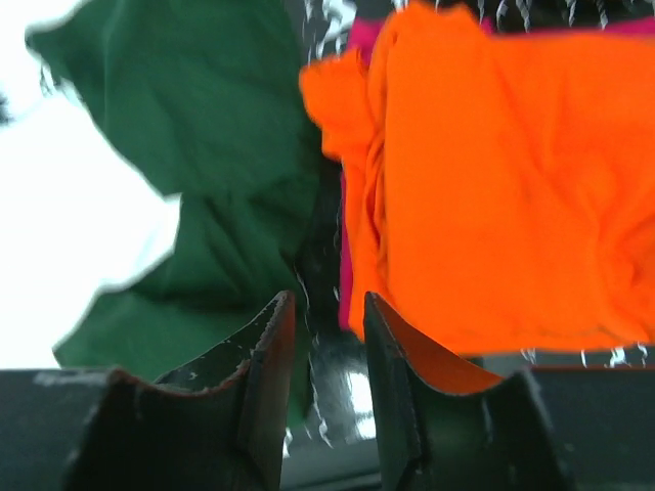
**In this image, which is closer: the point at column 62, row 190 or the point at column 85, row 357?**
the point at column 85, row 357

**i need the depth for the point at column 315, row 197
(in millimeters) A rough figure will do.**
326 millimeters

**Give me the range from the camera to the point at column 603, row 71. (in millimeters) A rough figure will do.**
207 millimeters

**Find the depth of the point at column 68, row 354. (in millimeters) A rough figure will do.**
283 millimeters

